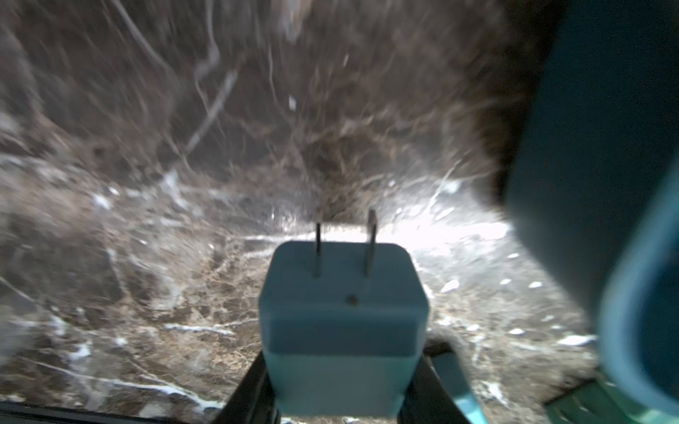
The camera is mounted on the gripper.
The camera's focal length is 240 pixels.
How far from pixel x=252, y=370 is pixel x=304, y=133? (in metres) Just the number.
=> 0.085
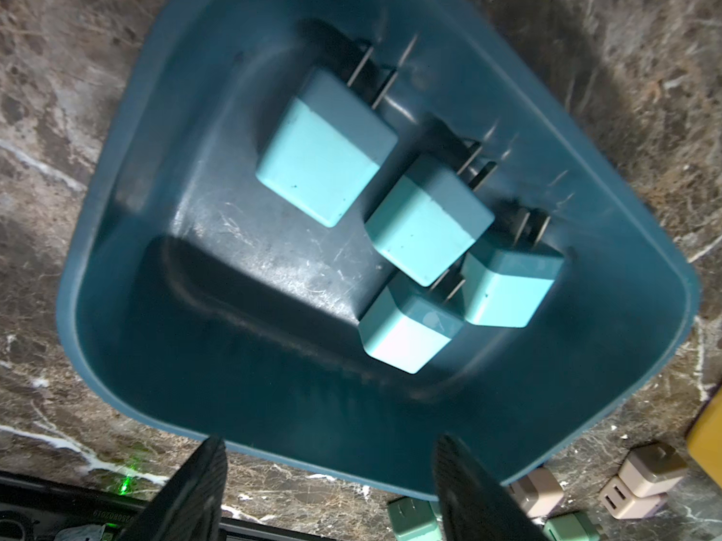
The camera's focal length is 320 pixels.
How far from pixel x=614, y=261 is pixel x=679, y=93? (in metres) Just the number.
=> 0.086
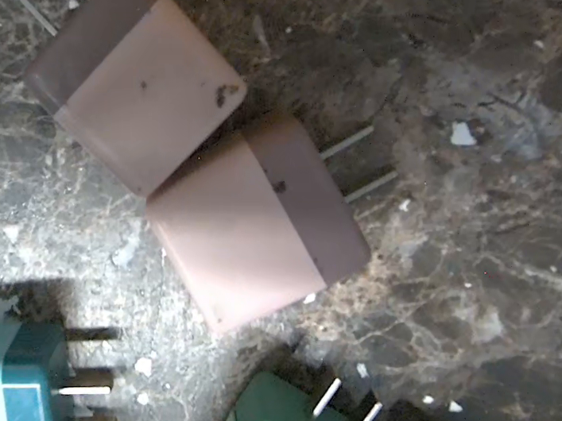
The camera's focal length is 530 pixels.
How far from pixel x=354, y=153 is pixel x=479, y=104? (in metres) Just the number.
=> 0.035
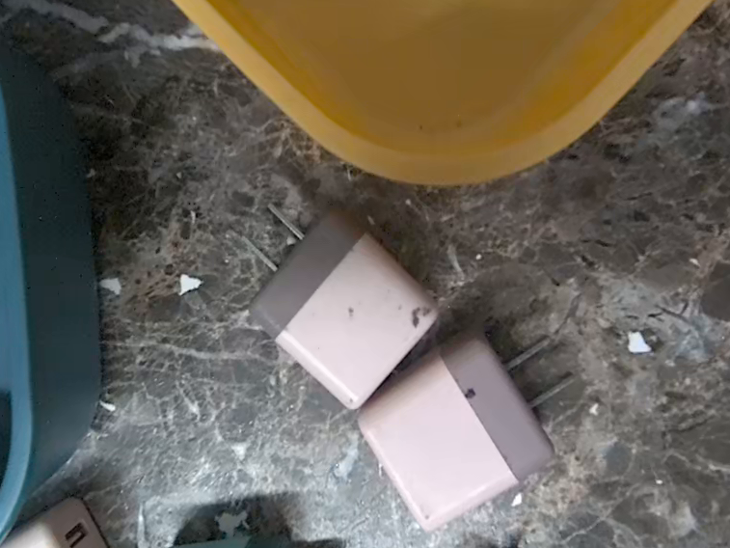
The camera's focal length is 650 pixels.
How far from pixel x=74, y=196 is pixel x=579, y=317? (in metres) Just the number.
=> 0.166
